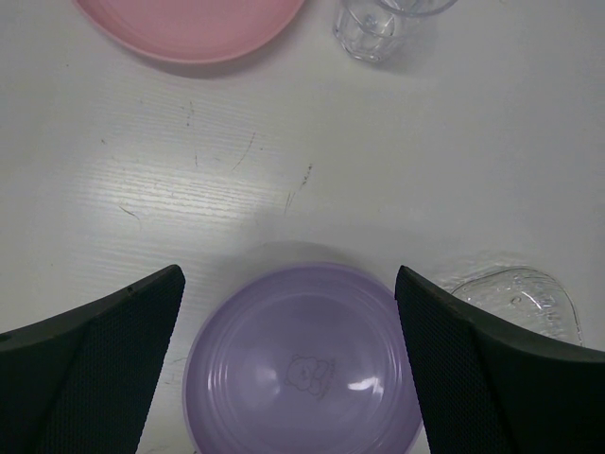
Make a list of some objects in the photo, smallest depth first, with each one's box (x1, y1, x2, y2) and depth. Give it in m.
1. pink plate: [74, 0, 304, 63], 0.293 m
2. purple plate: [182, 264, 421, 454], 0.309 m
3. clear glass cup: [334, 0, 458, 62], 0.314 m
4. clear glass cup: [452, 267, 582, 345], 0.337 m

